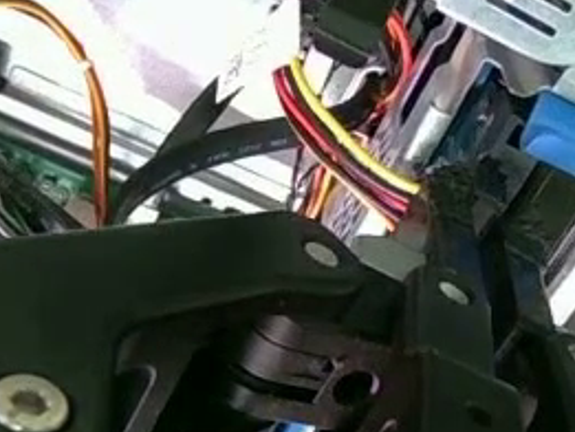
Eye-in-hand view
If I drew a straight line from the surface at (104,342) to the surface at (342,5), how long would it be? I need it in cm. ~6.7 cm
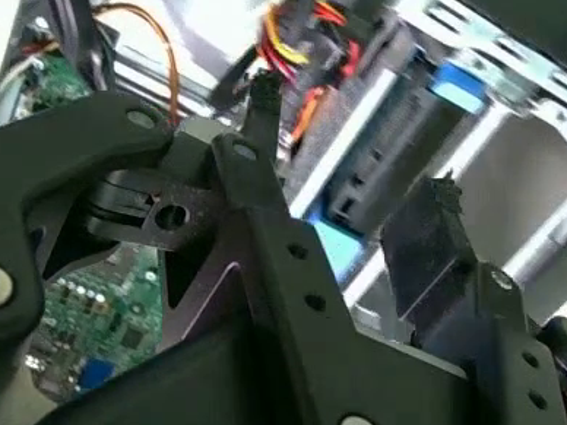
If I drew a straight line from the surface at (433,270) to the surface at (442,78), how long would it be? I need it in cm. ~8.6 cm
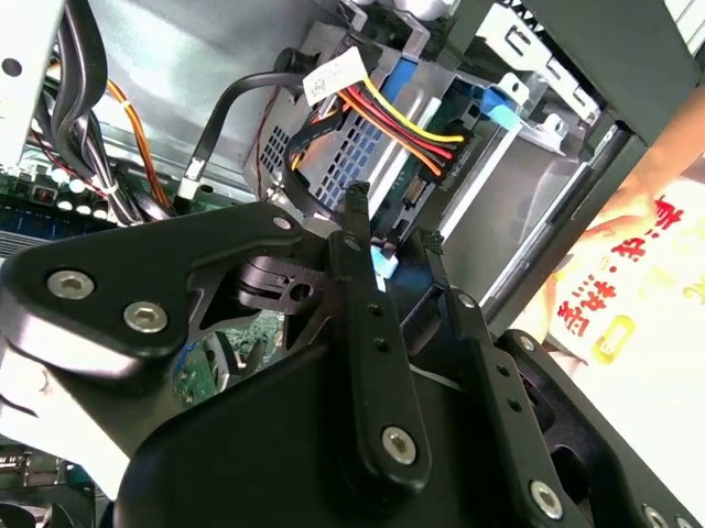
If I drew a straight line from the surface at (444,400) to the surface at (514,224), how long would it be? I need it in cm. ~17.1 cm
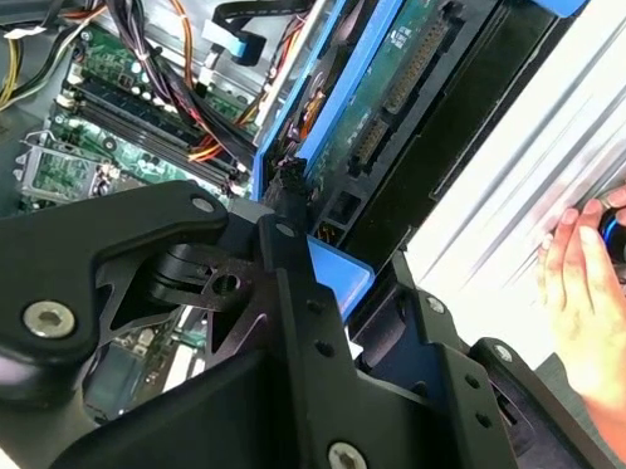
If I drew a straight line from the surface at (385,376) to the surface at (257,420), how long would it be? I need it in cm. ~5.5 cm
